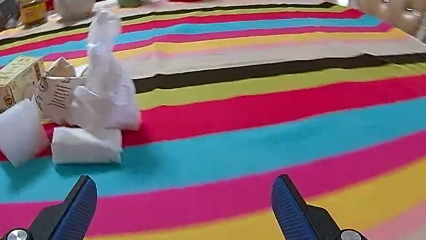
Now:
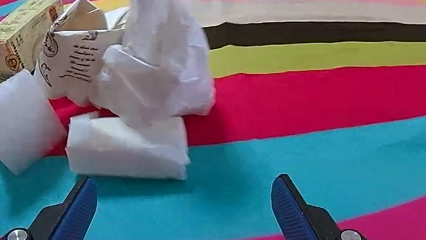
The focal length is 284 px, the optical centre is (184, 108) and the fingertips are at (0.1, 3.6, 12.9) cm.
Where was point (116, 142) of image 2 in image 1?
[81, 139]
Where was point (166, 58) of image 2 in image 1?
[108, 92]
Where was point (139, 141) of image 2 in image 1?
[95, 139]
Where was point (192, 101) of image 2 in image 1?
[124, 117]
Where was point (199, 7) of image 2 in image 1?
[140, 63]
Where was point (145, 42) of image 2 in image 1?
[97, 84]
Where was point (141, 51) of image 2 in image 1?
[95, 89]
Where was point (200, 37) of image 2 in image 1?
[129, 81]
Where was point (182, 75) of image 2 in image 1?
[117, 100]
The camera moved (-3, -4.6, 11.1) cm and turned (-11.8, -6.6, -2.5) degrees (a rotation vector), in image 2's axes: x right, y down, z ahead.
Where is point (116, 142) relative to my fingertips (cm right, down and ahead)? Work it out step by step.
In image 1: (81, 139)
Lens distortion: small
With the camera's turn undone = (81, 139) rotated by (11.8, 6.6, 2.5) degrees = (117, 77)
Parallax in y = 77 - 142 = -65 px
Pixels from centre = 77 - 108 = -31 px
Depth = (focal length * move down - pixels from centre * move ahead) / parallax = (284 * (-4.6) - (-31) * 11.1) / (-65) = (-1306.4 - (-344.1)) / (-65) = -962.3 / (-65) = 14.8 cm
Right of the camera = (x - centre x) * depth / focal length = (116 - 184) * 14.8 / 284 = -3.5 cm
Down from the camera = (y - centre y) * depth / focal length = (142 - 108) * 14.8 / 284 = 1.8 cm
From the fingertips = (right, down, depth) - fingertips = (-3.5, 1.8, 14.8) - (0.1, 3.6, 12.9) = (-3.6, -1.8, 1.9) cm
Between the fingers? no
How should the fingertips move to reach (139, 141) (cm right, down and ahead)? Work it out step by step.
In image 1: (95, 139)
Lens distortion: small
With the camera's turn undone = (95, 139) rotated by (11.8, 6.6, 2.5) degrees = (130, 77)
Parallax in y = 77 - 141 = -64 px
Pixels from centre = 77 - 108 = -31 px
Depth = (focal length * move down - pixels from centre * move ahead) / parallax = (284 * (-4.6) - (-31) * 11.1) / (-64) = (-1306.4 - (-344.1)) / (-64) = -962.3 / (-64) = 15.0 cm
Right of the camera = (x - centre x) * depth / focal length = (139 - 184) * 15.0 / 284 = -2.4 cm
Down from the camera = (y - centre y) * depth / focal length = (141 - 108) * 15.0 / 284 = 1.7 cm
From the fingertips = (right, down, depth) - fingertips = (-2.4, 1.7, 15.0) - (0.1, 3.6, 12.9) = (-2.5, -1.9, 2.1) cm
Between the fingers? no
